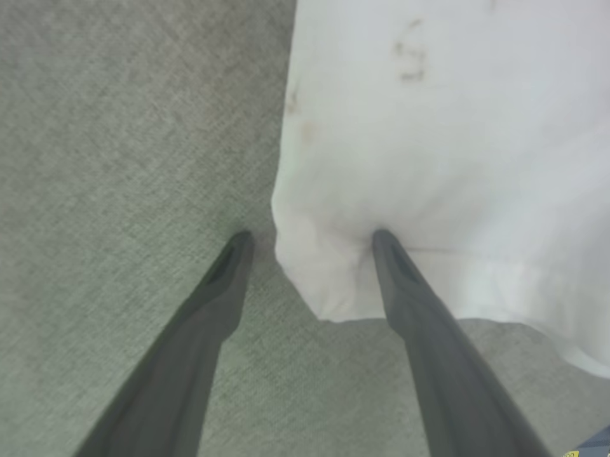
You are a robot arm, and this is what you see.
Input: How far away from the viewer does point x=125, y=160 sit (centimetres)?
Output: 8.4
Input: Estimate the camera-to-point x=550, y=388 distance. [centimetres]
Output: 12.0
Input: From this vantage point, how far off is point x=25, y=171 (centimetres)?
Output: 8.8
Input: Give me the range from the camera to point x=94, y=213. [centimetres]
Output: 9.1
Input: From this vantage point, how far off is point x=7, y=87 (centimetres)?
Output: 8.1
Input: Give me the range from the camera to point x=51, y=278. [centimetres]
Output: 9.9
